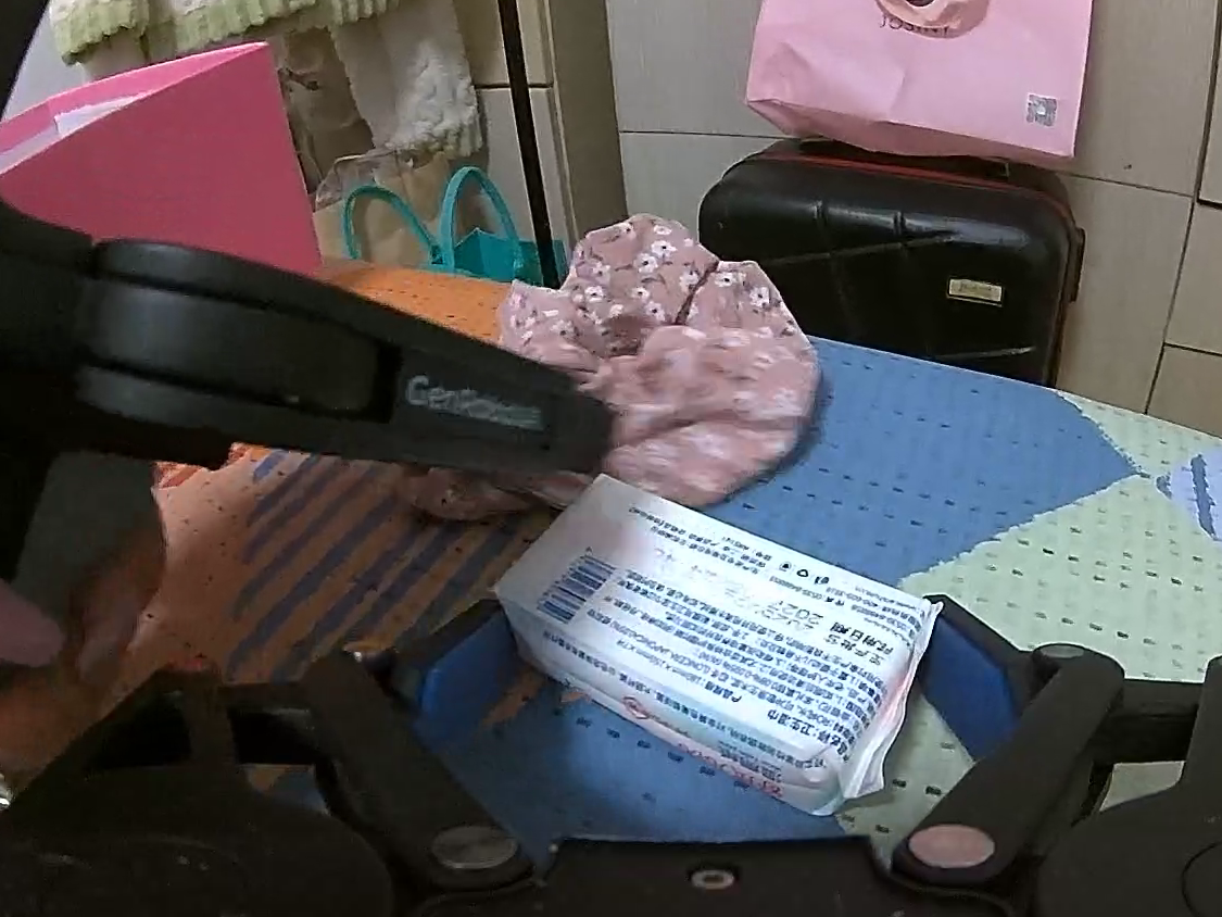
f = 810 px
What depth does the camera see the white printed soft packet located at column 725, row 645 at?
5.1 in
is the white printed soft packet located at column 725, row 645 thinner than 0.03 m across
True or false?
False
